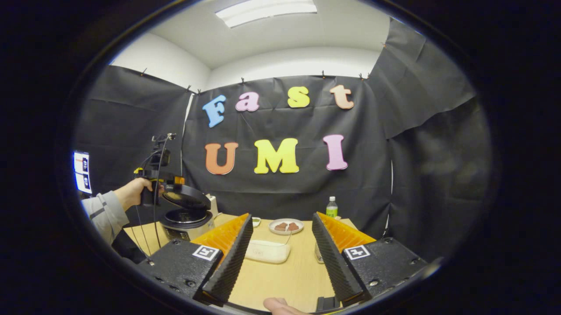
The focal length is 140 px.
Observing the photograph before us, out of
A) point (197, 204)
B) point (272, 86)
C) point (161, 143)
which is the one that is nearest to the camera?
point (161, 143)

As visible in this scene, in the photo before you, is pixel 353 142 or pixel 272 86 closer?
pixel 353 142

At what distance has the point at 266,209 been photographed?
1021 millimetres

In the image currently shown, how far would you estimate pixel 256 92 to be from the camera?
1.146 meters

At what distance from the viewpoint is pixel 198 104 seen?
1.203 metres

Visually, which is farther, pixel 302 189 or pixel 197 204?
pixel 302 189

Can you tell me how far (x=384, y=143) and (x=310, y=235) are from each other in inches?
36.25

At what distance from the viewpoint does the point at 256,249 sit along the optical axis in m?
0.382

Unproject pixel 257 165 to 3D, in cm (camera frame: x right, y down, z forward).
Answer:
(-15.4, 3.5, 108.3)

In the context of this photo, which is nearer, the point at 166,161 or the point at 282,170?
the point at 166,161

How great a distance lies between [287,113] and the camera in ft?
3.579

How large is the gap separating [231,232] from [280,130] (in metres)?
1.060

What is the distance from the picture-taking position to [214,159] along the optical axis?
1.106 meters

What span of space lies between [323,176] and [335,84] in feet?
3.185

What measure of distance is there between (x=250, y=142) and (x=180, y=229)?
0.897 metres

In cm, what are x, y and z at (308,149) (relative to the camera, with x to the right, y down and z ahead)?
(23.5, -10.1, 104.5)

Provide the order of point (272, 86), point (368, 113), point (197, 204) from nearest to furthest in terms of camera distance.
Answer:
point (197, 204) < point (368, 113) < point (272, 86)

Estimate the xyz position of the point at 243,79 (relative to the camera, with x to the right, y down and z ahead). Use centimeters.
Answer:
(-34.4, -93.0, 115.1)

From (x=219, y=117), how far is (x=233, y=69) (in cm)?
140.5

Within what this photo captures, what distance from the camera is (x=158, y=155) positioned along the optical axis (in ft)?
1.044

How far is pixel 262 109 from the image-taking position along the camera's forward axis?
44.03 inches

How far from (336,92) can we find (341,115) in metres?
0.272

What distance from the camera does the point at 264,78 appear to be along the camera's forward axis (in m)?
1.146
